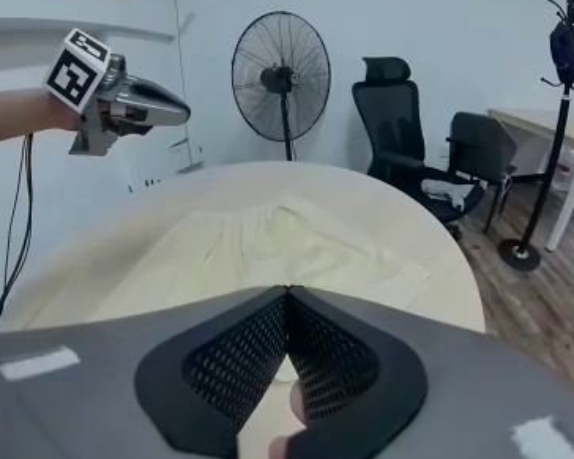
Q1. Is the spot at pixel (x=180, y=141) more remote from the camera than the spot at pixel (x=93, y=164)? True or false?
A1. True

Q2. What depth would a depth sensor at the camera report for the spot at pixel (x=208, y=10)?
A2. 123 cm

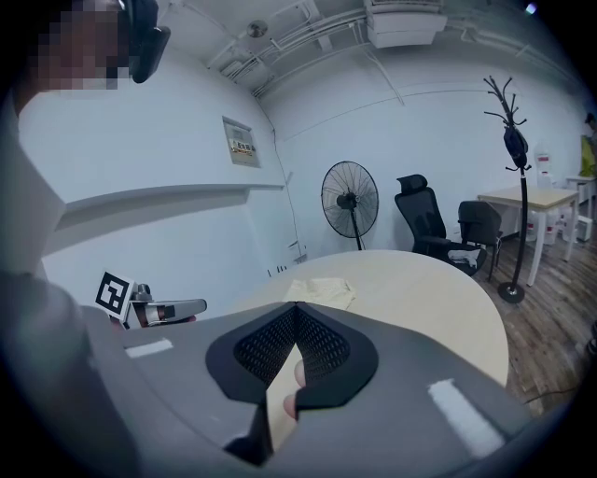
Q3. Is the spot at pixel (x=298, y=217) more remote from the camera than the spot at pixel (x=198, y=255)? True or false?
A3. True

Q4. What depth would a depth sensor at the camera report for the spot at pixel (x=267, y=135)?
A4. 171 cm

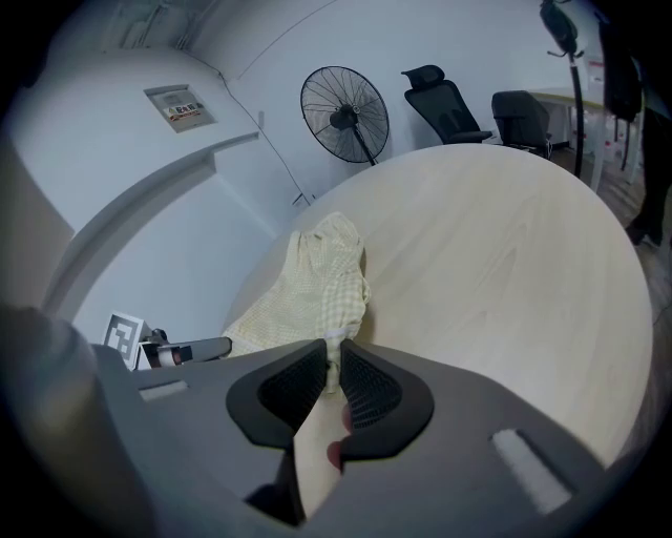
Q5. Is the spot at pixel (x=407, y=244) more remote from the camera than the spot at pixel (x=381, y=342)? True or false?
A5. True

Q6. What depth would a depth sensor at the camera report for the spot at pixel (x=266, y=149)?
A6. 131 cm

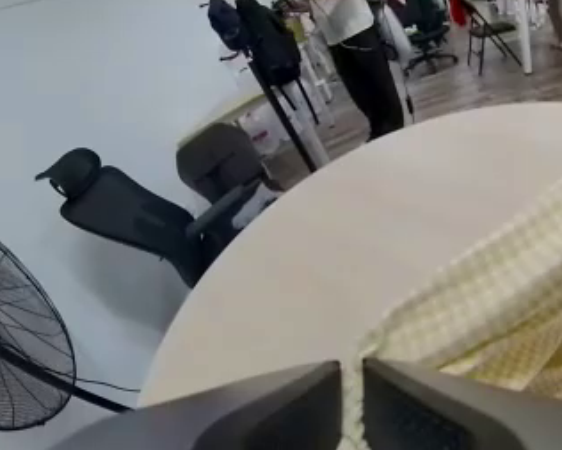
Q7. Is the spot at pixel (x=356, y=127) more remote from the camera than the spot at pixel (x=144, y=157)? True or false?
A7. True

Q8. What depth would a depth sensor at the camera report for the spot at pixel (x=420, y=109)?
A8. 202 cm

